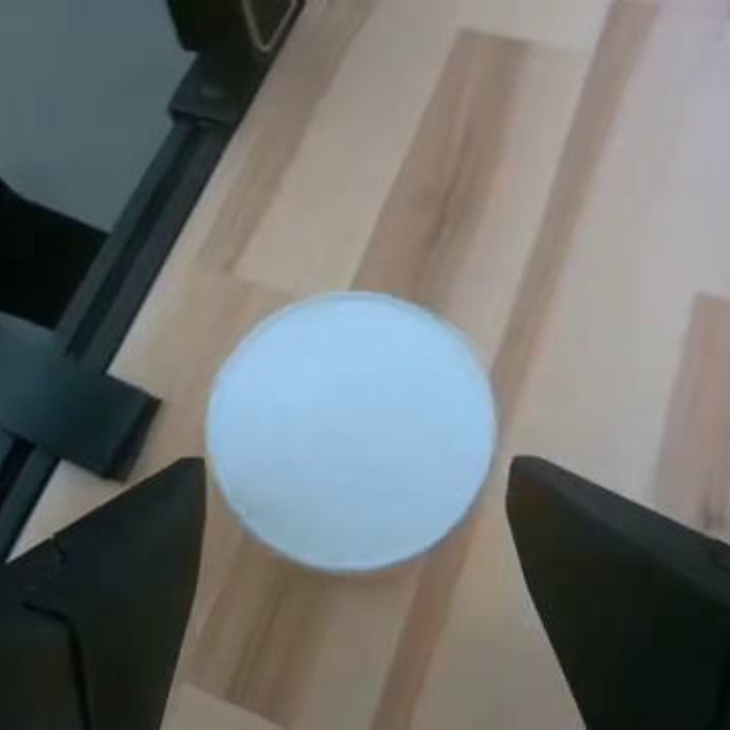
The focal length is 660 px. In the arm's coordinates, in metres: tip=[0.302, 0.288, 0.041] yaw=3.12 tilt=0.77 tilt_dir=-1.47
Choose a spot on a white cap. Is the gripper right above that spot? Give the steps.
White cap: at (349, 428)
Where the gripper would land: (358, 481)
Gap right in the image ≈ -0.001 m
Gap up in the image ≈ 0.007 m
Image right, in the arm's axes = (cos(yaw), sin(yaw)) = (cos(3.12), sin(3.12)) = (-1.000, 0.022)
Image up, in the arm's axes = (-sin(yaw), cos(yaw)) = (-0.022, -1.000)
Move = gap right · image right + gap up · image up = -0.001 · (-1.000, 0.022) + 0.007 · (-0.022, -1.000) = (0.001, -0.007) m
Target = tip + move = (0.302, 0.288) + (0.001, -0.007) = (0.303, 0.281) m
Distance to move = √(0.001² + (-0.007)²) = 0.007 m
Lined up (within 0.02 m)? 0.007 < 0.02, so yes
